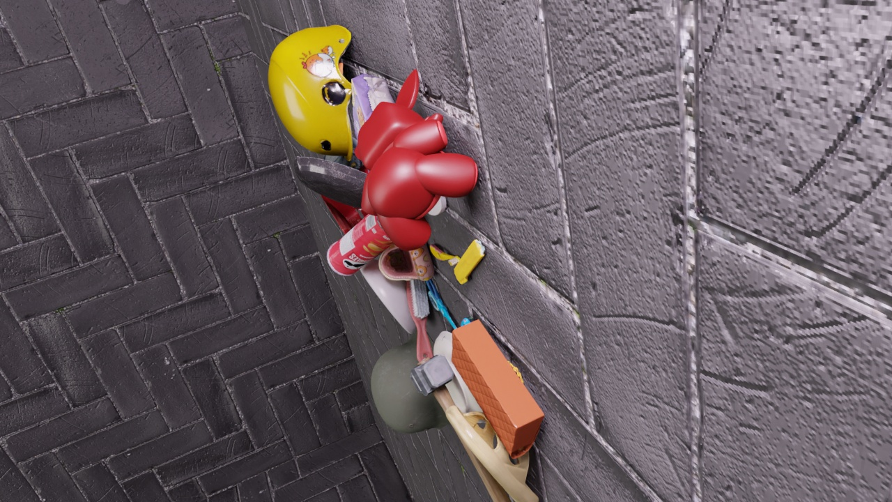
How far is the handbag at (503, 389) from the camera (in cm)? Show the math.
Edge pixels: (458, 326), (532, 445)
True size across the line of sight ≈ 20.1 cm
Size in pixels = √((532 - 458)² + (445 - 326)²) = 140 px
Focal length ≈ 640 px
Distance = focal length × true size / size in pixels = 640 × 20.1 / 140 = 91.9 cm
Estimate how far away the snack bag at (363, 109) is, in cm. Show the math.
Edge pixels: (356, 76), (356, 144)
True size across the line of sight ≈ 11.2 cm
Size in pixels = 144 - 76 = 68 px
Distance = focal length × true size / size in pixels = 640 × 11.2 / 68 = 105.4 cm
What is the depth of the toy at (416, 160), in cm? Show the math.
Edge pixels: (416, 70), (403, 249)
True size across the line of sight ≈ 23.2 cm
Size in pixels = √((416 - 403)² + (249 - 70)²) = 179 px
Distance = focal length × true size / size in pixels = 640 × 23.2 / 179 = 82.9 cm
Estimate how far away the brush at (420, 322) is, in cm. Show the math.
Edge pixels: (412, 280), (423, 363)
True size across the line of sight ≈ 15.9 cm
Size in pixels = √((423 - 412)² + (363 - 280)²) = 84 px
Distance = focal length × true size / size in pixels = 640 × 15.9 / 84 = 121.1 cm
